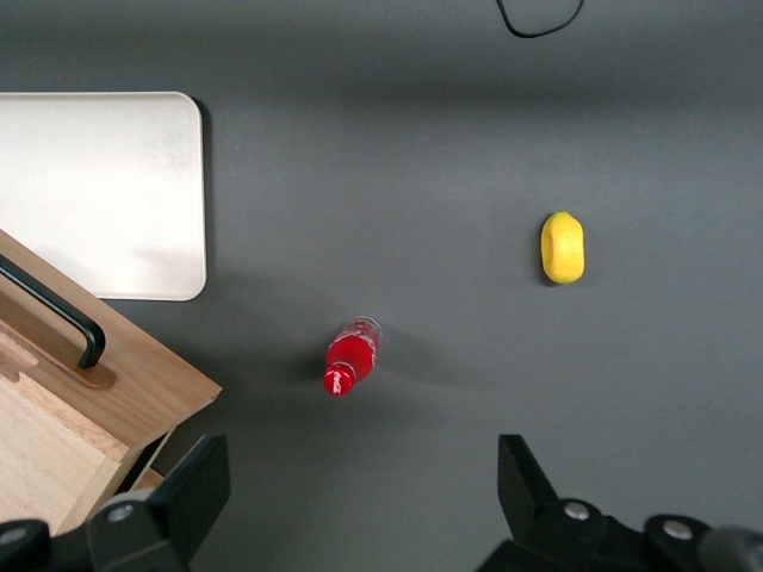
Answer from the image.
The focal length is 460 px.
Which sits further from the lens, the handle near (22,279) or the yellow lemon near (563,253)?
the yellow lemon
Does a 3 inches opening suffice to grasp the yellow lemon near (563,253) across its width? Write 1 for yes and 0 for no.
1
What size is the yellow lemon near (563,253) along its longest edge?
3.3 inches
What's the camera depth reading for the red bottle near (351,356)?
18.1 inches
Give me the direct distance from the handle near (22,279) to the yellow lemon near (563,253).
19.9 inches
